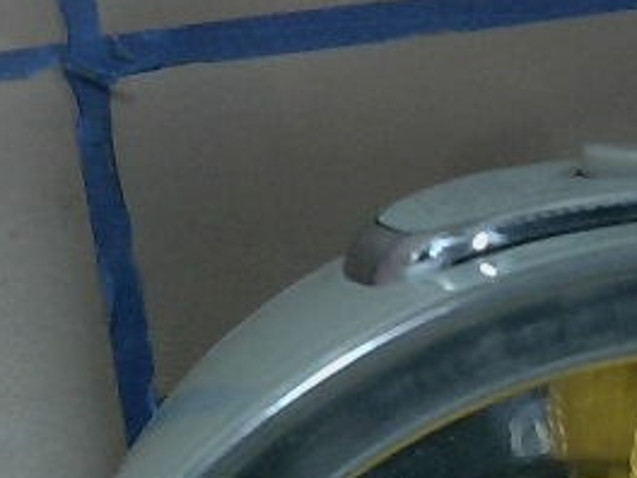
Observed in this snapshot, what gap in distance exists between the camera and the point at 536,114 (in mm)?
288

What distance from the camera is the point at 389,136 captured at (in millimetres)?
287

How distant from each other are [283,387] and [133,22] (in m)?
0.155

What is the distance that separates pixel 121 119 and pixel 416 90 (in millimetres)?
74

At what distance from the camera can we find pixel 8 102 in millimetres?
284

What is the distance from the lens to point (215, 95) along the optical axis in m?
0.286

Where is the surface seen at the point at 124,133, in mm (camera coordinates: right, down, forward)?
(-48, -26, 285)

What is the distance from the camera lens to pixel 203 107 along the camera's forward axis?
286mm

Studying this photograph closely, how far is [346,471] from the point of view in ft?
0.530

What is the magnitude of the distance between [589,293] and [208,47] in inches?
6.06

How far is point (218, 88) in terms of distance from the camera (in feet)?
0.937

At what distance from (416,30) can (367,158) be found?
0.111ft

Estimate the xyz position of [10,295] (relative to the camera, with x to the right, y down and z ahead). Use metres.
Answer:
(-0.077, 0.014, 0.285)

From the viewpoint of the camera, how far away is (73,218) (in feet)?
0.936

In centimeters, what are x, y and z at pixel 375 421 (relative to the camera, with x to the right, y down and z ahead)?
(0.8, 2.6, 15.9)

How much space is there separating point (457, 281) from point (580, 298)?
0.058ft

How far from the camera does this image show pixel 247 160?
0.939ft

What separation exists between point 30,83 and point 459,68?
0.107m
